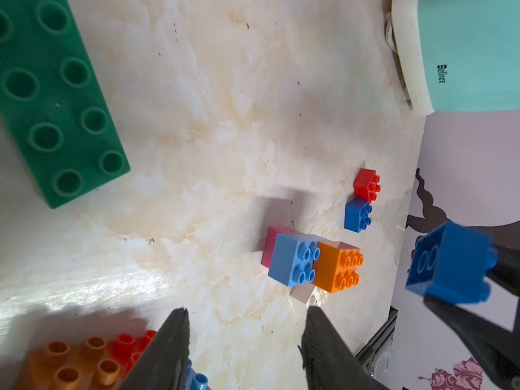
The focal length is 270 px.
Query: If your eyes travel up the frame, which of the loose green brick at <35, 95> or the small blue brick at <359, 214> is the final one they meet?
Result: the loose green brick
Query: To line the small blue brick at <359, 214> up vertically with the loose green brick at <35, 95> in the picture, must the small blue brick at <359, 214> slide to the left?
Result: yes
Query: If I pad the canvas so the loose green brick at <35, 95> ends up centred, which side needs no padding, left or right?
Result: right
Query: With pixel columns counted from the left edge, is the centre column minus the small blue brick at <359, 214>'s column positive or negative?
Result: negative
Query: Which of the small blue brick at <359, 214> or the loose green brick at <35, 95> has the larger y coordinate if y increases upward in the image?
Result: the loose green brick
